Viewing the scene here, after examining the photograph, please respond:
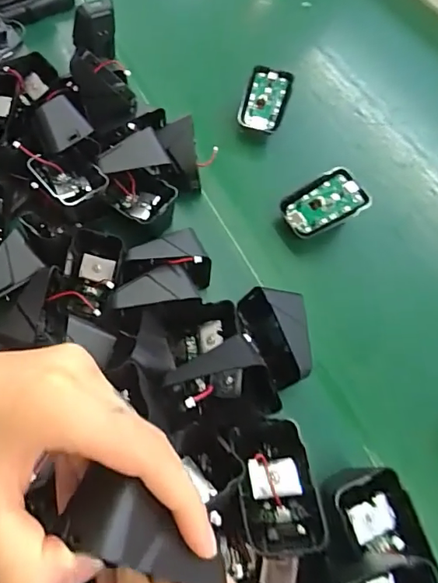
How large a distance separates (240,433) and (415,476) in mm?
145

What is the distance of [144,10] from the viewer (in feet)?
3.717

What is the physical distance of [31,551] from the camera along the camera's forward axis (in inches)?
6.87

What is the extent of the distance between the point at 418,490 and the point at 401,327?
4.67 inches

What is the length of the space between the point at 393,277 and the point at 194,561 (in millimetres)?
322

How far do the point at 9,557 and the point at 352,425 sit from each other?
287 millimetres

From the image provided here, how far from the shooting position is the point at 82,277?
0.374 meters

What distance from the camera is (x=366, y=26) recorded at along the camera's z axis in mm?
716

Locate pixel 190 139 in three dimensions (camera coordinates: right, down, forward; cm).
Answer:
(-2.7, -14.0, 40.8)

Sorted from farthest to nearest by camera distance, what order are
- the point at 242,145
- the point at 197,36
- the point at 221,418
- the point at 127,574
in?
the point at 197,36 → the point at 242,145 → the point at 221,418 → the point at 127,574

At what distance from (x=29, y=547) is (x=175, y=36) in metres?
1.315

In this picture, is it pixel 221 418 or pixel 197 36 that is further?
pixel 197 36

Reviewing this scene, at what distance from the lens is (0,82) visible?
0.381 m

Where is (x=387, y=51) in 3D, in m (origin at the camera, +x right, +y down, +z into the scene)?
(0.247, -0.364, 0.695)

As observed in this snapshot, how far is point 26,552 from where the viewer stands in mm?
174

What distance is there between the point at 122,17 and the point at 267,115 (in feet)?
3.186

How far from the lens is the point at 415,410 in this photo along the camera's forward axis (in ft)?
1.388

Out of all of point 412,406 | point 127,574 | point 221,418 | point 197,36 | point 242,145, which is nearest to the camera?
point 127,574

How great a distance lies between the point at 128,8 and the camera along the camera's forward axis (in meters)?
1.136

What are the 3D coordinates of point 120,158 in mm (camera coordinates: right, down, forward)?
(-85, -115, 379)

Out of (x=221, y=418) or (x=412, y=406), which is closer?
(x=221, y=418)

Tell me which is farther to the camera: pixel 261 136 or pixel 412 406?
pixel 261 136

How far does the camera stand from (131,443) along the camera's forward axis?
186mm
